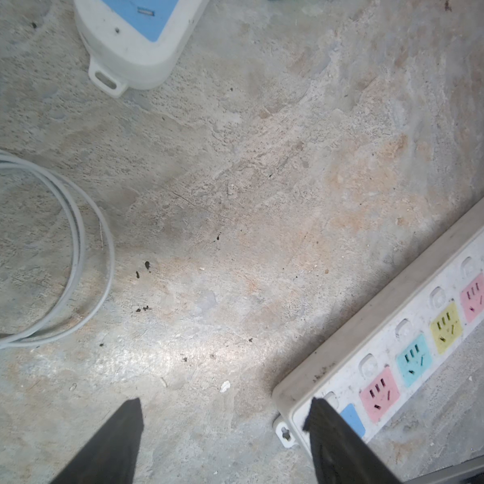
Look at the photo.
Relative to the gripper, how far over to the left or right is the white power strip at [366, 370] (centimetres)? No need to be exact. Count left as positive. -11
What's the remaining forward stroke to the white power strip at [366, 370] (centimetres)? No need to be exact. 9
